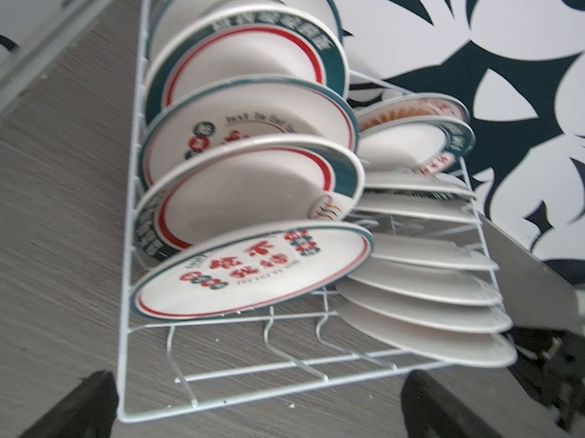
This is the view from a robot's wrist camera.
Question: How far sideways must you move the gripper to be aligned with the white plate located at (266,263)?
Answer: Right by 1.1 centimetres

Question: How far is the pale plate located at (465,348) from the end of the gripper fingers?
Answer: 25.3 centimetres

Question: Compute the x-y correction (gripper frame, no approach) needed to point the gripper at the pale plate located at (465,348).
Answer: Right by 18.5 centimetres and down by 12.2 centimetres

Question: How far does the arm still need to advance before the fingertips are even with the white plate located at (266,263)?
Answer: 13.1 centimetres

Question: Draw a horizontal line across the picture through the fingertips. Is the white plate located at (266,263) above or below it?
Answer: Above

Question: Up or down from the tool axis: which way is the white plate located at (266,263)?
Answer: Down

